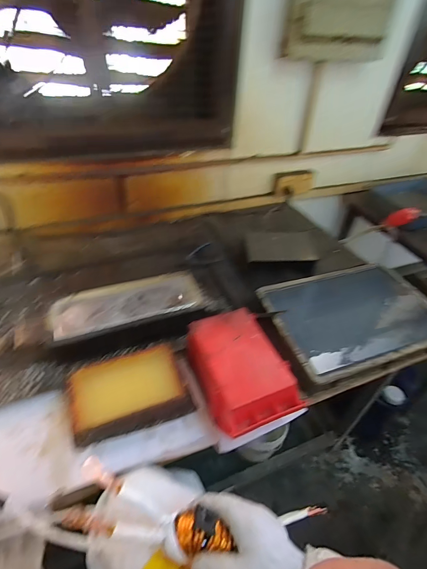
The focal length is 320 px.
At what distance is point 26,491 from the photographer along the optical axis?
20.60 inches

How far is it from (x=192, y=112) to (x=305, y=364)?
85.5cm

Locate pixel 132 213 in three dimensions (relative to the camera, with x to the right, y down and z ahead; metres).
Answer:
(-0.289, -0.254, 1.130)

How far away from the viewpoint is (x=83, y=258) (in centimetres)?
98.0

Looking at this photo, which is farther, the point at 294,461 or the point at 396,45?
the point at 294,461

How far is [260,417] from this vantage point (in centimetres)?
55.9

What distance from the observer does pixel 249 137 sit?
1155 millimetres

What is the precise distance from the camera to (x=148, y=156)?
3.480 ft

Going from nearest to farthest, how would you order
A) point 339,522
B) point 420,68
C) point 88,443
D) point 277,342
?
point 88,443
point 277,342
point 339,522
point 420,68

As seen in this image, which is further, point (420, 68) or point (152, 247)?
point (420, 68)

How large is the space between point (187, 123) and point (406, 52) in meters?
0.813

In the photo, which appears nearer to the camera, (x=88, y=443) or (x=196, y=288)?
(x=88, y=443)

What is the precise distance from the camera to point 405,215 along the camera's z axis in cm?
117.6

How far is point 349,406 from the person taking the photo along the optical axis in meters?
1.326

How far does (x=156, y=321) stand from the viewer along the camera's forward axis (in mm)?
715

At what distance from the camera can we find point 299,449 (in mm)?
1292

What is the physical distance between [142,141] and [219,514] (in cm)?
100.7

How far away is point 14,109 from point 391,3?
3.707 feet

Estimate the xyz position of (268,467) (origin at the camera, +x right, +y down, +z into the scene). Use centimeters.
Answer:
(21.8, 72.9, 126.6)

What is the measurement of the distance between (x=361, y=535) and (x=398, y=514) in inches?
8.08

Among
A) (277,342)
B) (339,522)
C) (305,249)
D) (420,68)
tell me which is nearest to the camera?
(277,342)

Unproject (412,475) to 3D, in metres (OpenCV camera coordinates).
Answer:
(0.852, 0.818, 1.353)

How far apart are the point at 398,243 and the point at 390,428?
0.861 meters
